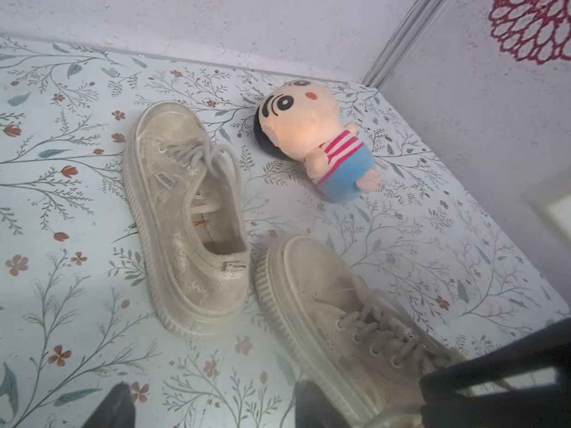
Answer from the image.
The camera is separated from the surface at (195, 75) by 46.7 cm.
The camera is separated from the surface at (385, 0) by 67.1 cm.
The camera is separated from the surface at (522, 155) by 62.9 cm.
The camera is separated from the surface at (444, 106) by 70.9 cm.
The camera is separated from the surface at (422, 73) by 73.0 cm.
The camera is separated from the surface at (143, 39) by 46.5 cm.
